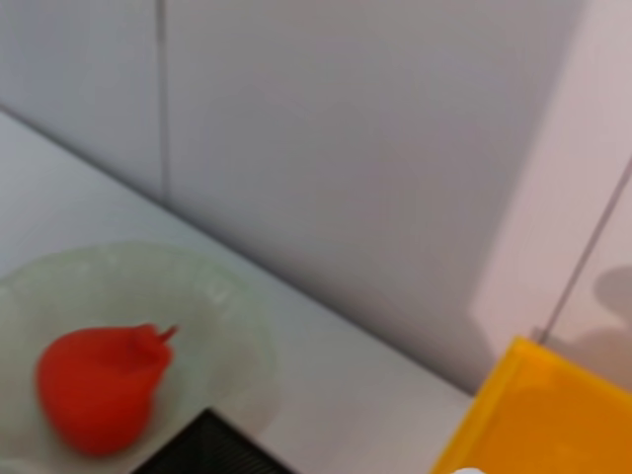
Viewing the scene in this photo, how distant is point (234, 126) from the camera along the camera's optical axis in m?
0.520

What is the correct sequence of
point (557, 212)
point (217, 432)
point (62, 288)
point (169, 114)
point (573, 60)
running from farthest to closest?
point (169, 114) → point (62, 288) → point (557, 212) → point (573, 60) → point (217, 432)

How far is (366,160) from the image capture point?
0.452 m

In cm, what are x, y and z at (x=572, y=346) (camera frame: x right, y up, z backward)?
(17.4, -7.5, -42.1)

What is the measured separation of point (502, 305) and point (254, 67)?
0.264 metres

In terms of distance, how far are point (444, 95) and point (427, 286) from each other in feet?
0.504

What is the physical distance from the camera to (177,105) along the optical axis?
1.806 ft

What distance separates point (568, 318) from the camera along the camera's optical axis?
0.414 m

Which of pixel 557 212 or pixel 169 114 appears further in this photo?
pixel 169 114

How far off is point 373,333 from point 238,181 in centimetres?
18.4

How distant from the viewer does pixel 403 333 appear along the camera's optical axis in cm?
50.6

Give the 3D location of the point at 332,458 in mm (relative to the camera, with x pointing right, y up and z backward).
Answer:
(7, -151, -412)

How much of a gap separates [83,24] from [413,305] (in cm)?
40.9

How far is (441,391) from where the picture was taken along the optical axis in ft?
1.550

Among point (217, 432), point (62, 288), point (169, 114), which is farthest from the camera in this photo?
point (169, 114)

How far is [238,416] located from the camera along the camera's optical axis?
16.62 inches

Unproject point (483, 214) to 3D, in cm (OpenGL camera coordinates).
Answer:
(11.1, 1.6, -41.4)

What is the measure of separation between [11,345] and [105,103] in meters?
0.280

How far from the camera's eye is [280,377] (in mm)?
461

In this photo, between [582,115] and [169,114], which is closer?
[582,115]

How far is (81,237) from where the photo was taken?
57.4 cm

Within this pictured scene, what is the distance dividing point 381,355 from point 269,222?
0.157m

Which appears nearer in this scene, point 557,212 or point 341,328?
point 557,212
